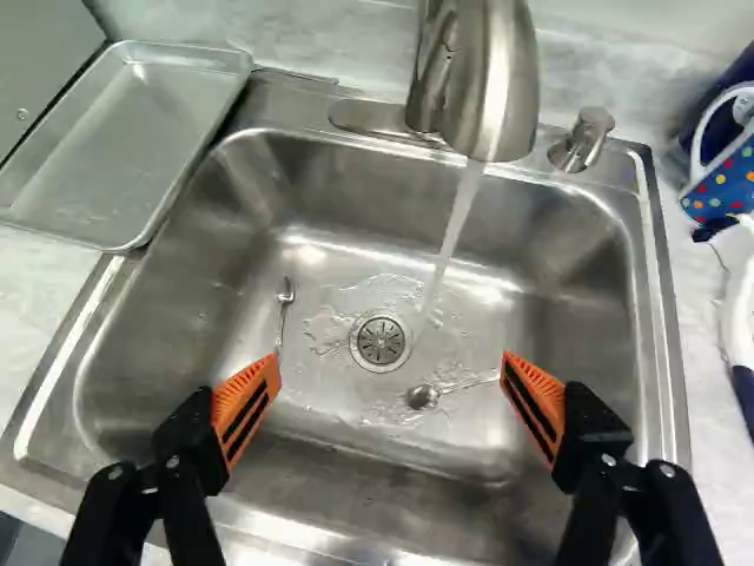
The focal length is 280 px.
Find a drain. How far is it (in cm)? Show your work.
Position in the image: (378, 335)
Endpoints: (379, 314), (379, 372)
Apparent size = 372 - 314 = 58 px
Actual size ≈ 10.2 cm
Distance = focal length * actual size / apparent size = 280 * 10.2 / 58 = 49.2 cm
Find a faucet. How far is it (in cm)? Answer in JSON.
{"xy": [475, 85], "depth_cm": 13.9}
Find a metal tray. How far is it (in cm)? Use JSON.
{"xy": [96, 177], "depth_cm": 34.1}
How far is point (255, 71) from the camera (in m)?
0.408
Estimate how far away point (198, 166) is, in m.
0.335
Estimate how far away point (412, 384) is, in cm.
48.0
